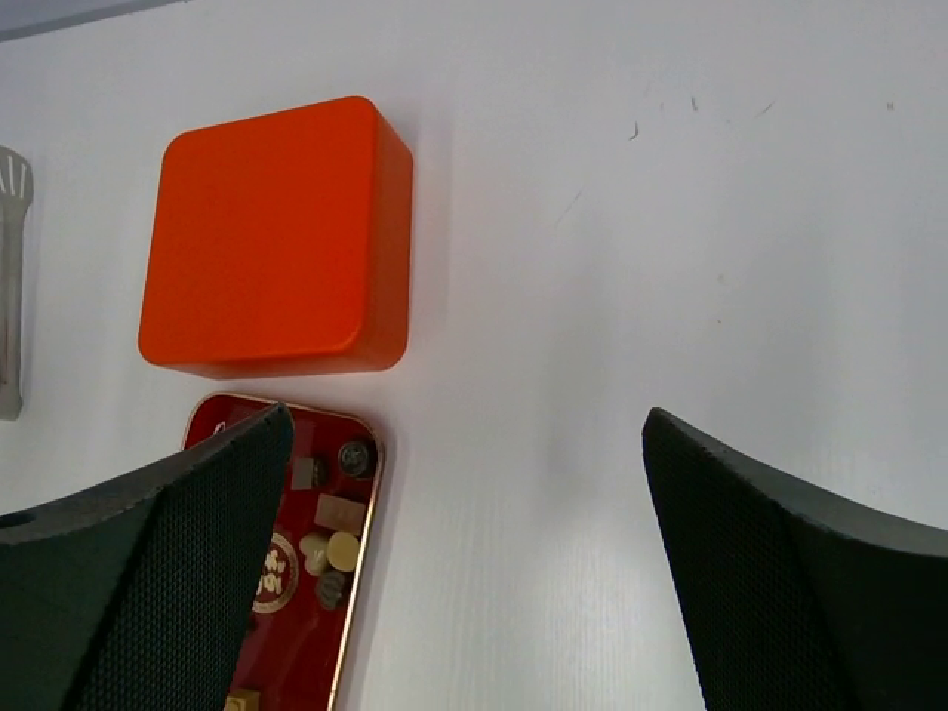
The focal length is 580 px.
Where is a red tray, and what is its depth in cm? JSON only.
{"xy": [294, 645], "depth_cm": 39.0}
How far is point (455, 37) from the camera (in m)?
0.46
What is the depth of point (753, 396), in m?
0.34
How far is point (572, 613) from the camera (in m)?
0.34
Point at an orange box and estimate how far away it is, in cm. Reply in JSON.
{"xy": [282, 258], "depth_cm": 38.5}
